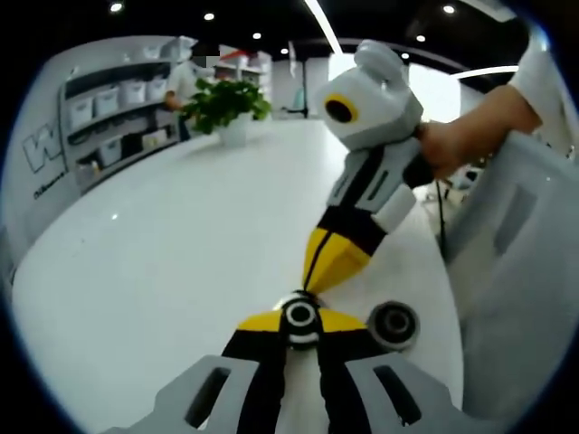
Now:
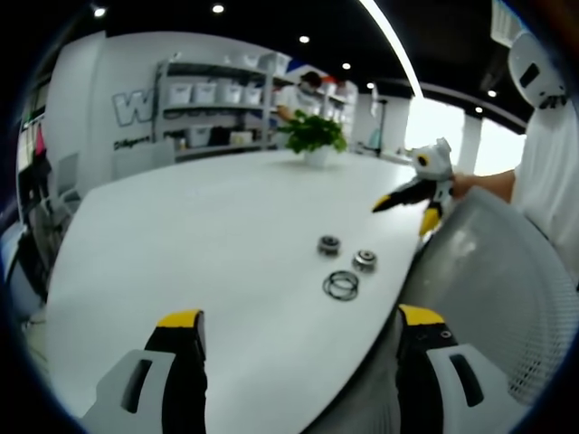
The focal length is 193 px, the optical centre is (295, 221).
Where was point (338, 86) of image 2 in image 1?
[250, 57]
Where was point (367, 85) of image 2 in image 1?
[282, 51]
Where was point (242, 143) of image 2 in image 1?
[157, 144]
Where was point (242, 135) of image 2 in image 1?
[155, 135]
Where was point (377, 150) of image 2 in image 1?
[304, 111]
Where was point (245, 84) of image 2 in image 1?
[150, 79]
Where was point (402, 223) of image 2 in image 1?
hidden
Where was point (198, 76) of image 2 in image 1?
[100, 86]
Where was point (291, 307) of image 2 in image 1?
out of view
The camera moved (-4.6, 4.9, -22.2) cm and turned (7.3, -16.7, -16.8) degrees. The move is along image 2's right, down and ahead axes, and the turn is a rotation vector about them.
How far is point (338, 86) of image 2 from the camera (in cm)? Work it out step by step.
In image 1: (250, 57)
Lens distortion: too large to triangulate
Depth by eye ≈ 346.6 cm
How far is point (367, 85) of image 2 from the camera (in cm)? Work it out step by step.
In image 1: (282, 51)
Lens distortion: too large to triangulate
Depth by eye ≈ 409.7 cm
